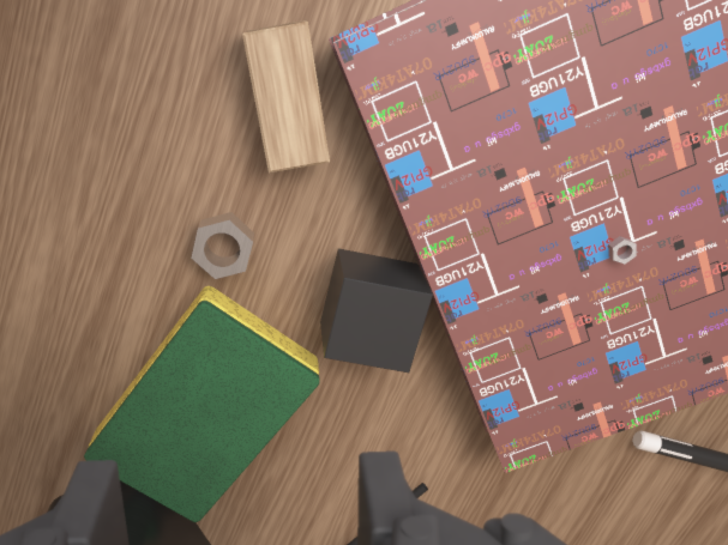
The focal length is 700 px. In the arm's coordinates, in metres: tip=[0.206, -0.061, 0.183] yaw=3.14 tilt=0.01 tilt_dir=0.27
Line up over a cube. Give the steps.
Cube: pixel (374, 310)
Going straight down, the gripper lands at: (269, 203)
Error right in the image ≈ 0.045 m
Error up in the image ≈ -0.039 m
Image right, in the arm's axes = (cos(yaw), sin(yaw)) = (cos(3.14), sin(3.14)) = (-1.000, 0.002)
Image up, in the arm's axes = (-sin(yaw), cos(yaw)) = (-0.002, -1.000)
Move = error right · image right + error up · image up = 0.045 · (-1.000, 0.002) + (-0.039) · (-0.002, -1.000) = (-0.045, 0.039) m
New position = tip + move = (0.206, -0.061) + (-0.045, 0.039) = (0.161, -0.022) m
Length of the move = √((-0.045)² + 0.039²) = 0.060 m
Lined up before moving (within 0.02 m)? 0.060 ≥ 0.02, so no
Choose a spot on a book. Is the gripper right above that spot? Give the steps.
Book: pixel (572, 171)
Going straight down, the gripper lands at: (269, 203)
Error right in the image ≈ 0.126 m
Error up in the image ≈ 0.019 m
Image right, in the arm's axes = (cos(yaw), sin(yaw)) = (cos(3.14), sin(3.14)) = (-1.000, 0.002)
Image up, in the arm's axes = (-sin(yaw), cos(yaw)) = (-0.002, -1.000)
Move = error right · image right + error up · image up = 0.126 · (-1.000, 0.002) + 0.019 · (-0.002, -1.000) = (-0.126, -0.019) m
New position = tip + move = (0.206, -0.061) + (-0.126, -0.019) = (0.080, -0.080) m
Length of the move = √((-0.126)² + (-0.019)²) = 0.127 m
Lined up (within 0.02 m)? 0.127 ≥ 0.02, so no
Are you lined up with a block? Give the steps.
Block: pixel (287, 95)
Going straight down, the gripper lands at: (269, 203)
Error right in the image ≈ 0.011 m
Error up in the image ≈ 0.052 m
Image right, in the arm's axes = (cos(yaw), sin(yaw)) = (cos(3.14), sin(3.14)) = (-1.000, 0.002)
Image up, in the arm's axes = (-sin(yaw), cos(yaw)) = (-0.002, -1.000)
Move = error right · image right + error up · image up = 0.011 · (-1.000, 0.002) + 0.052 · (-0.002, -1.000) = (-0.011, -0.052) m
New position = tip + move = (0.206, -0.061) + (-0.011, -0.052) = (0.195, -0.113) m
Length of the move = √((-0.011)² + (-0.052)²) = 0.053 m
Lined up (within 0.02 m)? 0.053 ≥ 0.02, so no
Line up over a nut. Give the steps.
Nut: pixel (221, 262)
Going straight down, the gripper lands at: (269, 203)
Error right in the image ≈ -0.023 m
Error up in the image ≈ -0.025 m
Image right, in the arm's axes = (cos(yaw), sin(yaw)) = (cos(3.14), sin(3.14)) = (-1.000, 0.002)
Image up, in the arm's axes = (-sin(yaw), cos(yaw)) = (-0.002, -1.000)
Move = error right · image right + error up · image up = -0.023 · (-1.000, 0.002) + (-0.025) · (-0.002, -1.000) = (0.023, 0.025) m
New position = tip + move = (0.206, -0.061) + (0.023, 0.025) = (0.229, -0.036) m
Length of the move = √(0.023² + 0.025²) = 0.034 m
Lined up before moving (within 0.02 m)? 0.034 ≥ 0.02, so no
